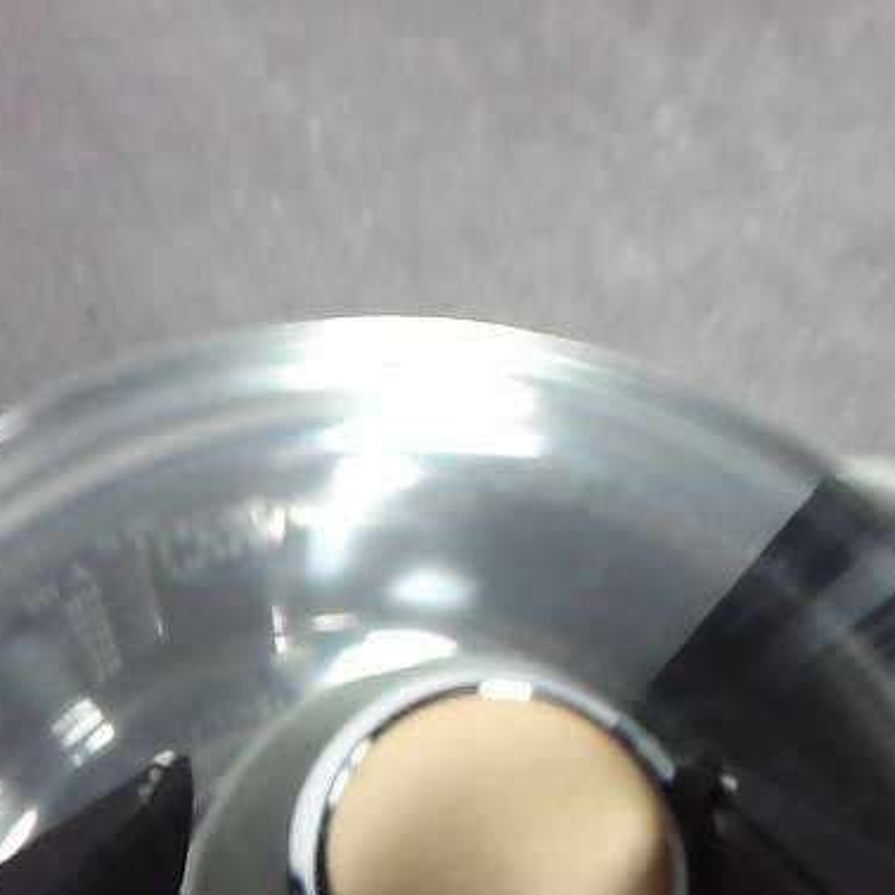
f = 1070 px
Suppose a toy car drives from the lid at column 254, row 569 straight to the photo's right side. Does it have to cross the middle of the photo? Yes.
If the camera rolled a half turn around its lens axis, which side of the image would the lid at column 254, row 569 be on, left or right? Right.
